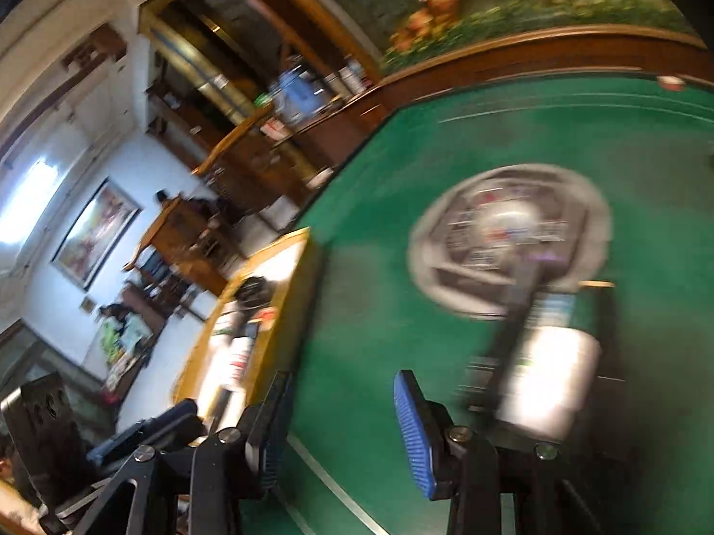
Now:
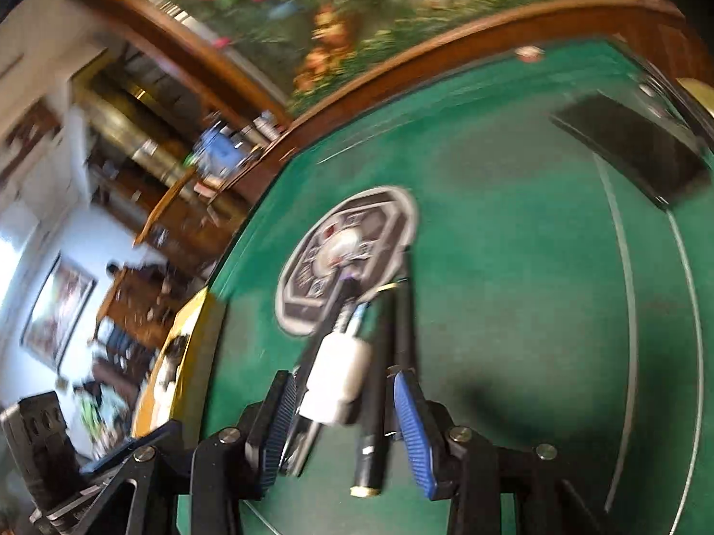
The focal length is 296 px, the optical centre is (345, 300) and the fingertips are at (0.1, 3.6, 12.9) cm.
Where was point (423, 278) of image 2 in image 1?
[629, 283]
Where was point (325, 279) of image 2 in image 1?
[494, 252]
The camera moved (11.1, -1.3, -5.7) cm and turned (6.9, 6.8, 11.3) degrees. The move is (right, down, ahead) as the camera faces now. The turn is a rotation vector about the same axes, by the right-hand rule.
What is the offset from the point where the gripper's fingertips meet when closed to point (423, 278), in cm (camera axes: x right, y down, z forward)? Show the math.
Match in image 1: (629, 283)
Lens distortion: too large to triangulate
Estimated depth ~ 21.4 cm
Right of the camera ~ 5.8 cm
Down from the camera ~ -1.7 cm
From the fingertips = (right, down, depth) - fingertips = (5.8, -1.7, 21.4) - (0.1, 3.6, 12.9) = (5.7, -5.3, 8.5) cm
Between the fingers? no
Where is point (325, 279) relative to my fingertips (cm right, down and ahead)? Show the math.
Match in image 1: (494, 252)
Lens distortion: too large to triangulate
Estimated depth ~ 29.9 cm
Right of the camera = (x - centre x) * depth / focal length = (325 - 345) * 29.9 / 296 = -2.0 cm
Down from the camera = (y - centre y) * depth / focal length = (279 - 300) * 29.9 / 296 = -2.1 cm
From the fingertips = (right, down, depth) - fingertips = (-2.0, -2.1, 29.9) - (0.1, 3.6, 12.9) = (-2.1, -5.7, 17.0) cm
Between the fingers? no
